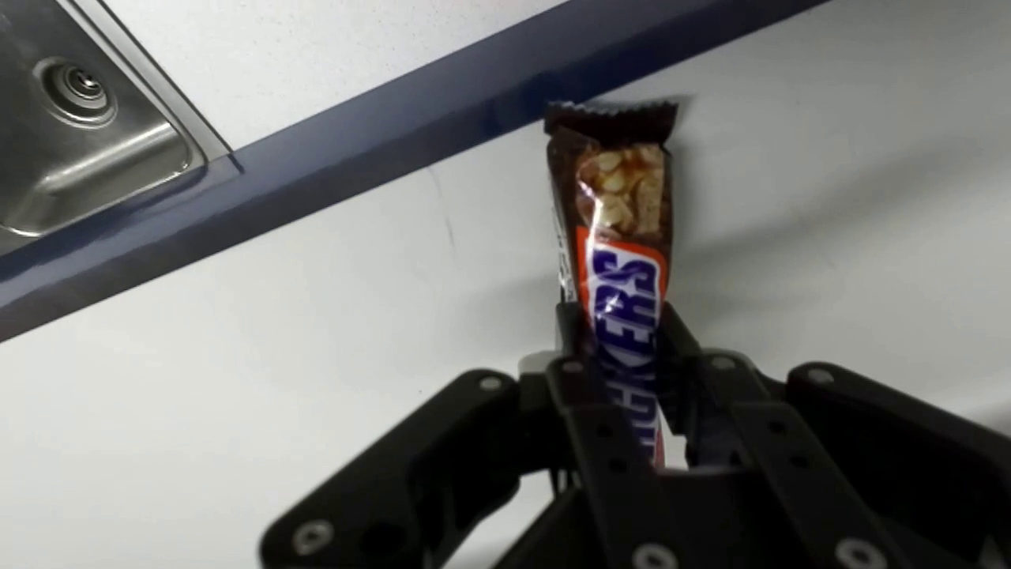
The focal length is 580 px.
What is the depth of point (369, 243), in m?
0.175
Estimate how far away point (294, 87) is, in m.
0.801
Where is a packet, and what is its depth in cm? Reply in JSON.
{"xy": [609, 159], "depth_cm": 14.0}
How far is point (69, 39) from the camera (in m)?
0.849
